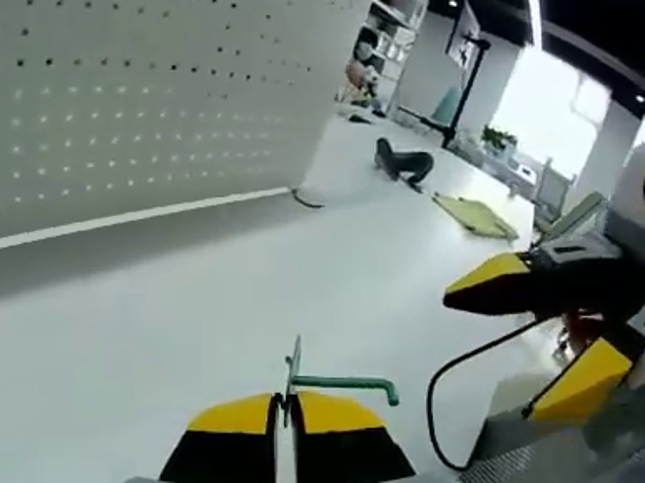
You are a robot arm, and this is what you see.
> Is the white pegboard at pixel (67, 87) or is the spot at pixel (325, 114) the farther one from the camera? Reply in plain English.
Between the white pegboard at pixel (67, 87) and the spot at pixel (325, 114), the object deeper in the scene is the spot at pixel (325, 114).
> Say whether the white table at pixel (151, 305) sits closer to the lens than the spot at pixel (9, 360) does. Write 1 for yes and 0 for no.
0
> which is deeper the spot at pixel (356, 226) or the spot at pixel (149, 199)
Reply in plain English.
Of the pair the spot at pixel (356, 226) and the spot at pixel (149, 199), the one farther out is the spot at pixel (356, 226).
> Which sits in front relative to the camera, the spot at pixel (452, 401) or the spot at pixel (25, 116)? Reply in plain English.
In the comparison between the spot at pixel (452, 401) and the spot at pixel (25, 116), the closer to the camera is the spot at pixel (25, 116).
> Estimate, in the real 3D scene, the distance from the white table at pixel (151, 305) to the white pegboard at pixel (67, 87). In inches, please. Reply in plain English.
Taking depth into account, the white table at pixel (151, 305) and the white pegboard at pixel (67, 87) are 8.1 inches apart.
> please estimate depth for the spot at pixel (530, 40)
In inches, please. Reply in plain English.
From the viewpoint of this photo, the spot at pixel (530, 40) is 162.8 inches away.
